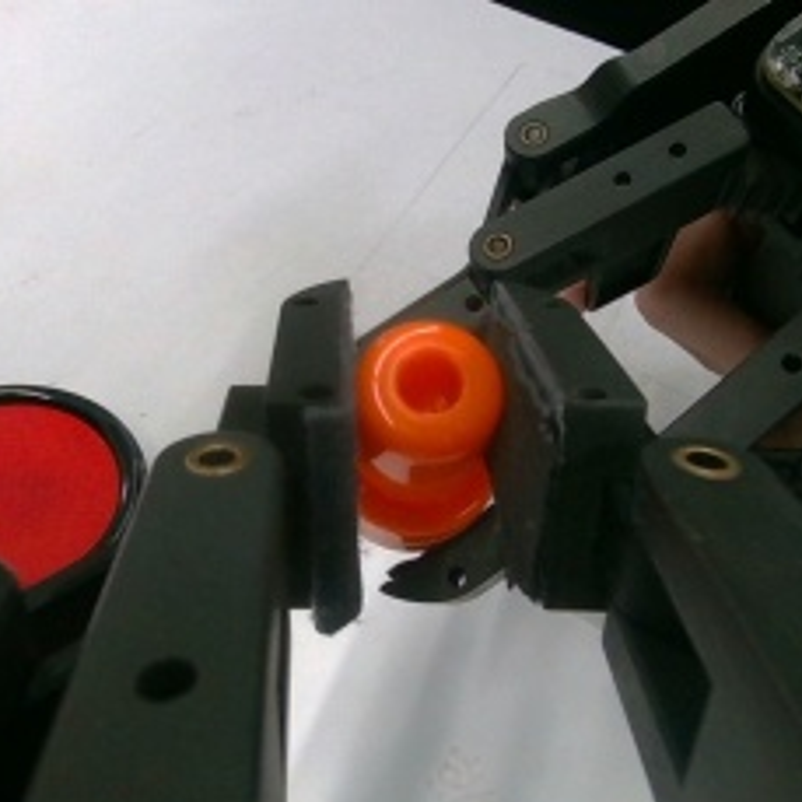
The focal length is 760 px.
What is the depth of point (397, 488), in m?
0.100
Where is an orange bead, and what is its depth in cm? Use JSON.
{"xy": [425, 369], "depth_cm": 9.4}
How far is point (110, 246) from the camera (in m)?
0.262
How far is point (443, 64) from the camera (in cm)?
38.4
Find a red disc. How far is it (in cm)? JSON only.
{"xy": [5, 485], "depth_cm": 18.8}
